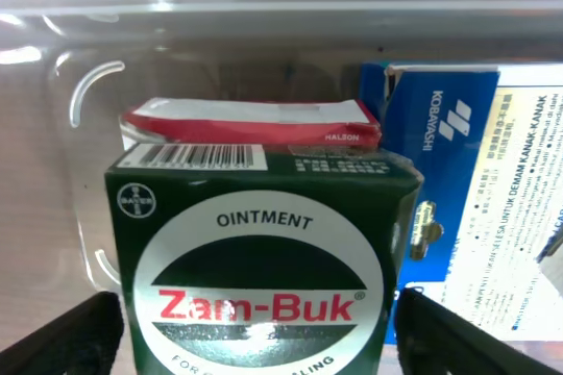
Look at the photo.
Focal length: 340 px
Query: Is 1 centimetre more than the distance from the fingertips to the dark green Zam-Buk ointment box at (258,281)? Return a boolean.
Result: False
